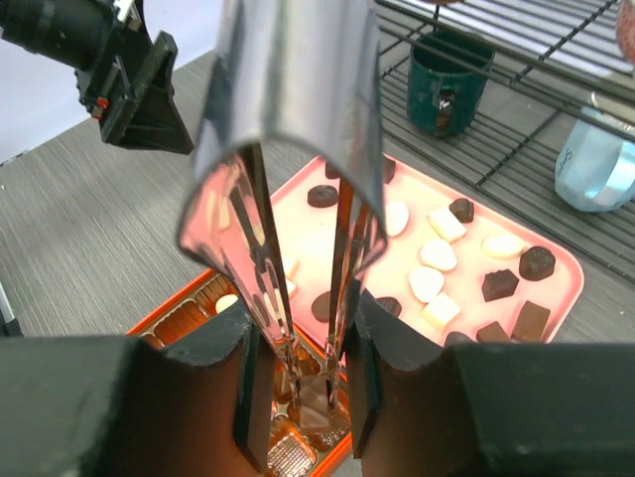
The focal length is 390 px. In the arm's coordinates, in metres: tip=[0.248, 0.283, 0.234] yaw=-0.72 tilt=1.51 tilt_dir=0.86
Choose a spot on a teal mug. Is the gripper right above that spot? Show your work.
Teal mug: at (446, 89)
Where the gripper would land: (345, 411)
Error right in the image: about 0.120 m
Error up in the image: about 0.288 m
Image right, in the arm's axes = (cos(yaw), sin(yaw)) = (cos(-0.72), sin(-0.72)) = (0.752, -0.659)
Image up, in the arm's axes = (-sin(yaw), cos(yaw)) = (0.659, 0.752)
Move = error right * image right + error up * image up = 0.120 * (0.752, -0.659) + 0.288 * (0.659, 0.752) = (0.280, 0.137) m
New position = tip + move = (0.248, 0.283) + (0.280, 0.137) = (0.528, 0.420) m
Length of the move = sqrt(0.280^2 + 0.137^2) = 0.312 m
Lined up (within 0.02 m)? 0.312 >= 0.02, so no
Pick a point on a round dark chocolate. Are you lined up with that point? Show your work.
Round dark chocolate: at (322, 196)
Where the gripper would land: (345, 411)
Error right in the image: about -0.017 m
Error up in the image: about 0.222 m
Image right, in the arm's axes = (cos(yaw), sin(yaw)) = (cos(-0.72), sin(-0.72)) = (0.752, -0.659)
Image up, in the arm's axes = (-sin(yaw), cos(yaw)) = (0.659, 0.752)
Move = error right * image right + error up * image up = -0.017 * (0.752, -0.659) + 0.222 * (0.659, 0.752) = (0.134, 0.178) m
New position = tip + move = (0.248, 0.283) + (0.134, 0.178) = (0.382, 0.461) m
Length of the move = sqrt(0.134^2 + 0.178^2) = 0.223 m
Lined up (within 0.02 m)? 0.223 >= 0.02, so no
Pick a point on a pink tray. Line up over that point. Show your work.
Pink tray: at (305, 228)
Where the gripper would land: (345, 411)
Error right in the image: about -0.038 m
Error up in the image: about 0.186 m
Image right, in the arm's axes = (cos(yaw), sin(yaw)) = (cos(-0.72), sin(-0.72)) = (0.752, -0.659)
Image up, in the arm's axes = (-sin(yaw), cos(yaw)) = (0.659, 0.752)
Move = error right * image right + error up * image up = -0.038 * (0.752, -0.659) + 0.186 * (0.659, 0.752) = (0.094, 0.165) m
New position = tip + move = (0.248, 0.283) + (0.094, 0.165) = (0.342, 0.448) m
Length of the move = sqrt(0.094^2 + 0.165^2) = 0.190 m
Lined up before moving (within 0.02 m)? 0.190 >= 0.02, so no
